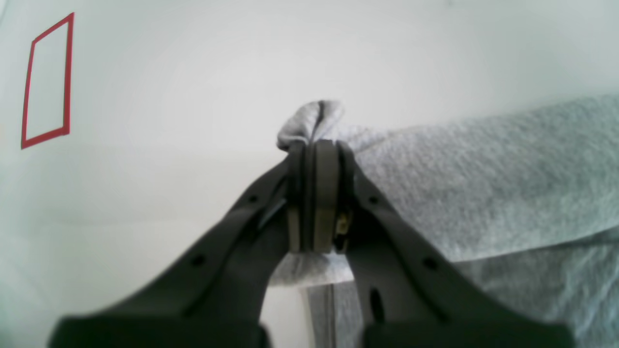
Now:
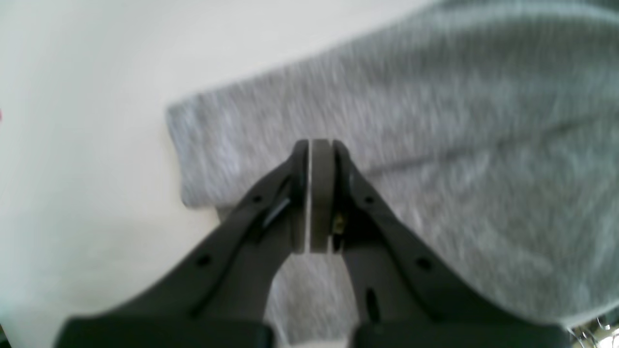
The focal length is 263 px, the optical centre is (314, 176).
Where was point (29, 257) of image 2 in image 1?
[44, 277]
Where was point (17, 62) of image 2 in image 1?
[108, 77]
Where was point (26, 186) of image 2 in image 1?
[71, 199]
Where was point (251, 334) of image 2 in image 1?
on the gripper
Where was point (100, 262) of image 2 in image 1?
hidden
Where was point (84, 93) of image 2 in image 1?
[181, 131]
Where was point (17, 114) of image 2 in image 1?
[89, 125]
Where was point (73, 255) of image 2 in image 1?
[105, 292]
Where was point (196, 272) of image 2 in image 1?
on the gripper
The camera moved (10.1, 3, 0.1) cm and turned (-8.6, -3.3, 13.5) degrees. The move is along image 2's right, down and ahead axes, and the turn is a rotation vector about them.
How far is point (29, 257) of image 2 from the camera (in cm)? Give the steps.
In image 1: (44, 277)
Lens distortion: too large to triangulate
Depth by eye ≈ 32.0 cm
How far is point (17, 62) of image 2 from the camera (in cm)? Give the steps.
In image 1: (108, 77)
Lens distortion: too large to triangulate
Depth by eye ≈ 30.1 cm
